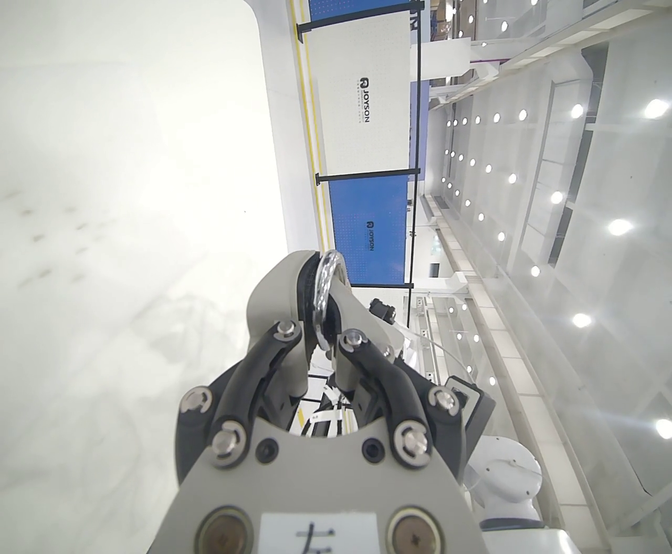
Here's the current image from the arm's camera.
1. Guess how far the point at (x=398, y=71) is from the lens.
231.3 cm
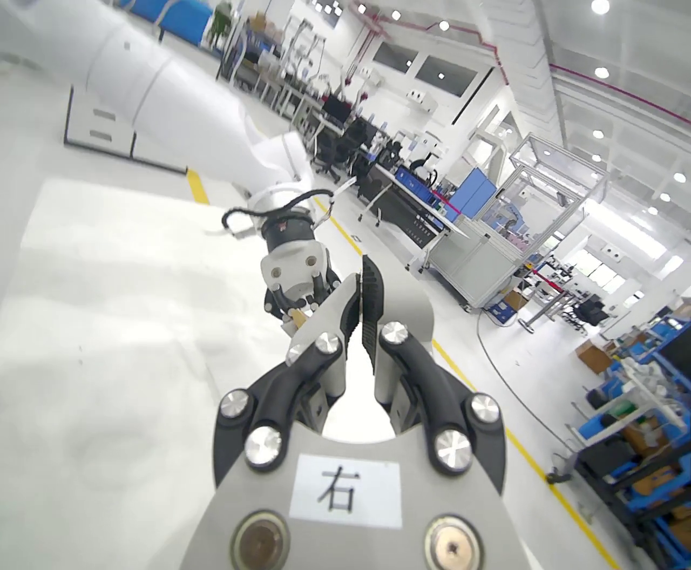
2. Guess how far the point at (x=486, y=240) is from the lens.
315.4 cm
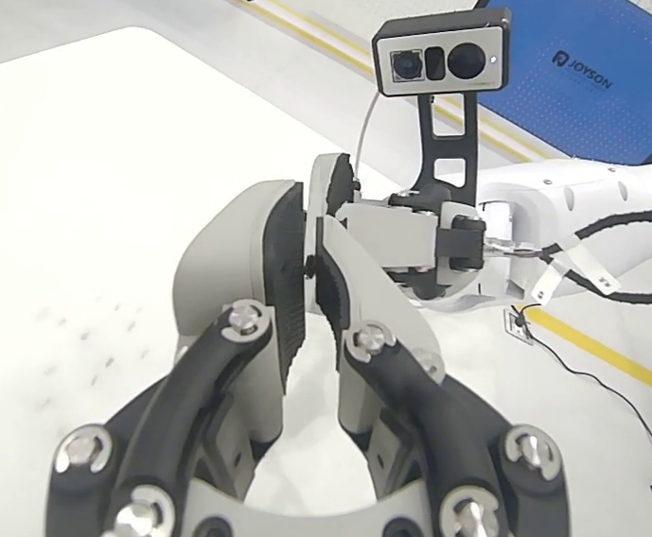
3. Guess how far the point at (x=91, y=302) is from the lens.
31.5 cm
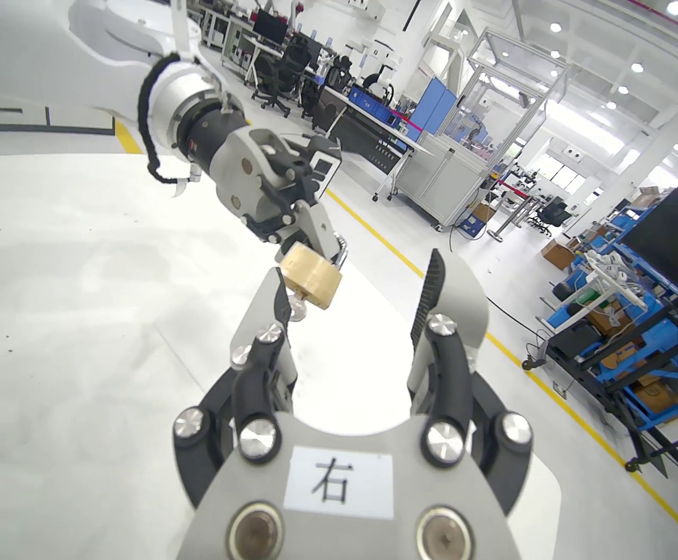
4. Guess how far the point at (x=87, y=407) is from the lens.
22.7 cm
